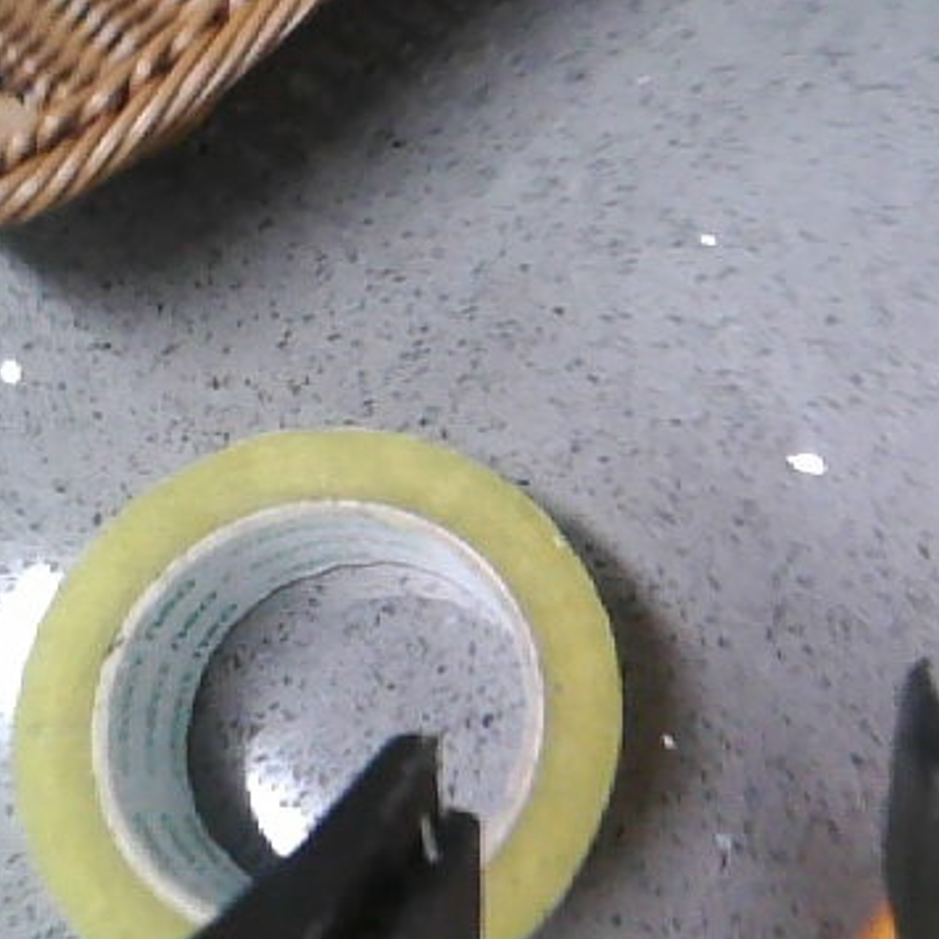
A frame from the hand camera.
The tape near (275, 510) doesn't move. Which direction in the frame, up or down, does the yellow woven basket near (30, 22) have to travel to reach it?
Down.
In relation to the yellow woven basket near (30, 22), is the tape near (275, 510) right or left in the image?
Right.
